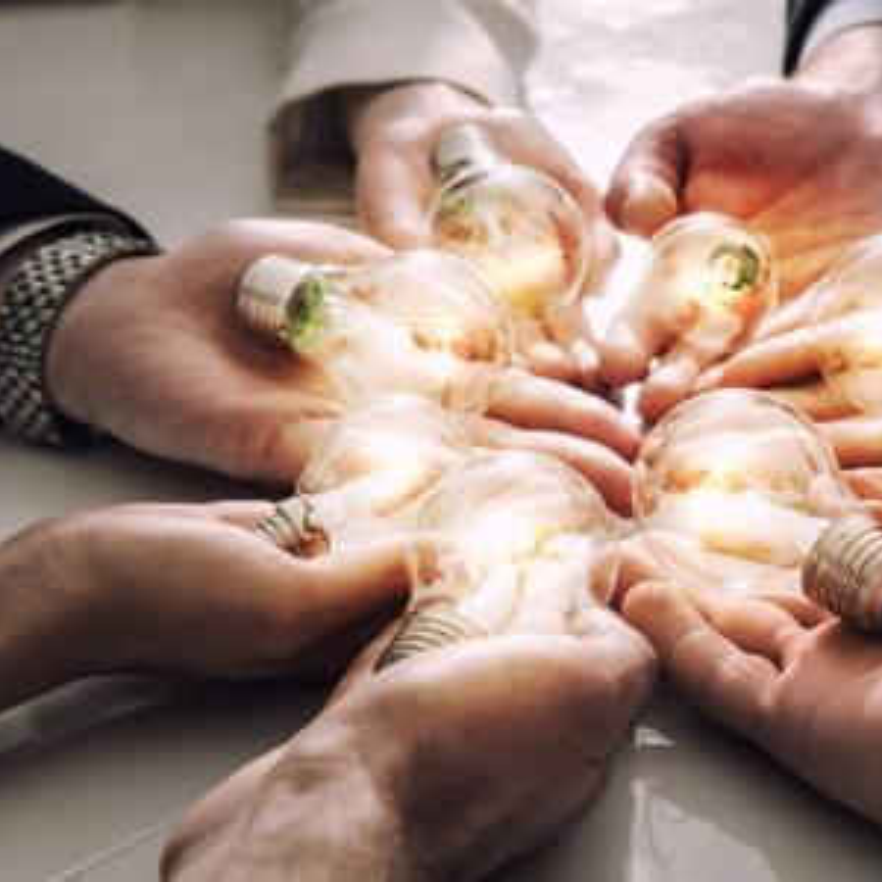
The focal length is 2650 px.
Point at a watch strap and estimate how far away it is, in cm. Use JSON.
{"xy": [36, 330], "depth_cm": 87.1}
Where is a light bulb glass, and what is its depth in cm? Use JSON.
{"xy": [765, 513], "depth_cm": 75.8}
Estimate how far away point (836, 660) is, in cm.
72.9
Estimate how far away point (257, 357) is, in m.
0.864
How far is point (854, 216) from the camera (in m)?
0.957
